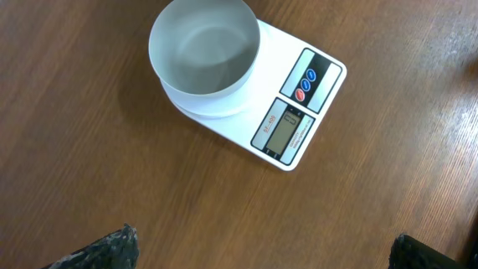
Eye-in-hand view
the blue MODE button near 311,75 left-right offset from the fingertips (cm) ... 5.4 right
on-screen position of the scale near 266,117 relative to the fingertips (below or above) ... above
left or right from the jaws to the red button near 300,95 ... right
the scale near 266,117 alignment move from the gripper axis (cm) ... 0.2 left / 3.7 down
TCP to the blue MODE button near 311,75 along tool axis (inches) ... 10.8
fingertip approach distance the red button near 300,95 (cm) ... 26.1
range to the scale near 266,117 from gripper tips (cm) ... 24.8
